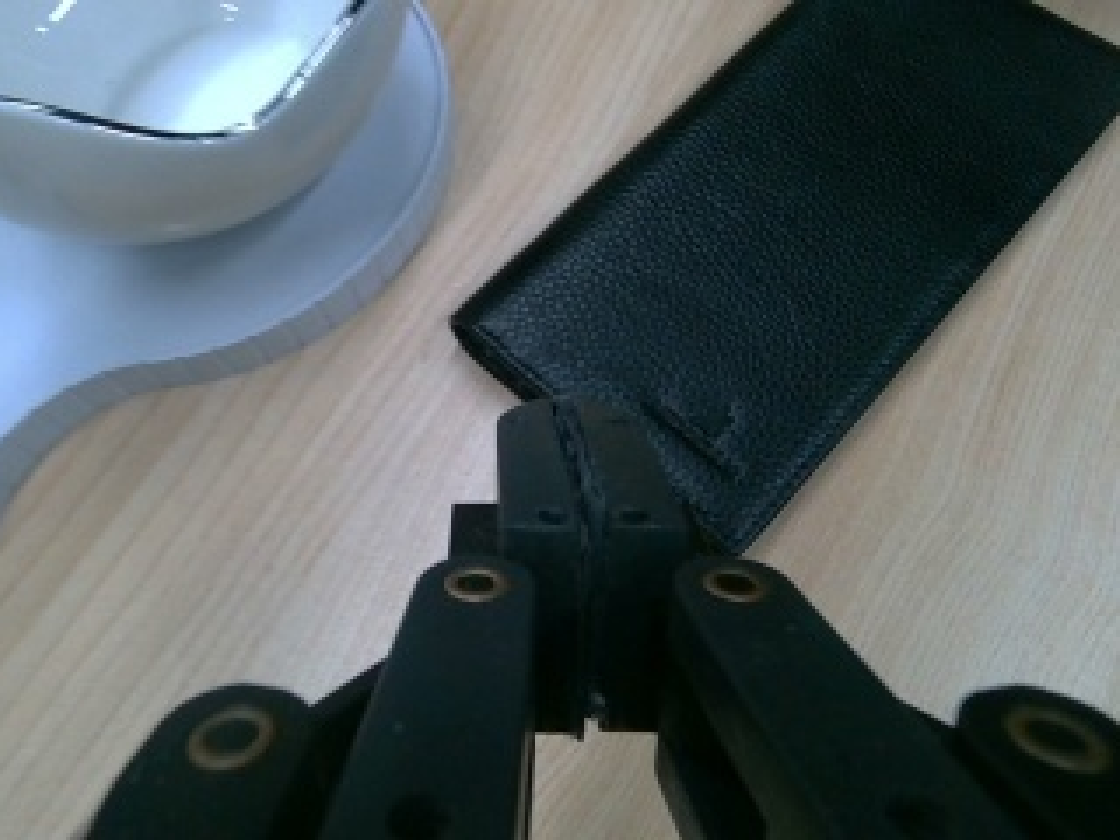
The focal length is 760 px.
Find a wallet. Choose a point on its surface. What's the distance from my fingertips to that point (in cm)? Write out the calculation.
Where the fingertips would meet: at (548, 470), depth ≈ 11.4 cm
Wallet: at (722, 302), depth ≈ 19.6 cm
Forward = object depth - fingertip depth = 19.6 - 11.4 = 8.2 cm
Right of the fingertips ≈ 5.2 cm
Down from the fingertips ≈ -3.8 cm
Straight-line distance = sqrt(forward^2 + right^2 + down^2) = sqrt(8.2^2 + 5.2^2 + (-3.8)^2) = 10.4 cm
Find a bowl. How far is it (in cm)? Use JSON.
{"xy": [180, 159], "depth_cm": 15.5}
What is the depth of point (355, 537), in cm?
19.5
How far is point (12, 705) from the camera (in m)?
0.186
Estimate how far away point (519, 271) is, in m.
0.203
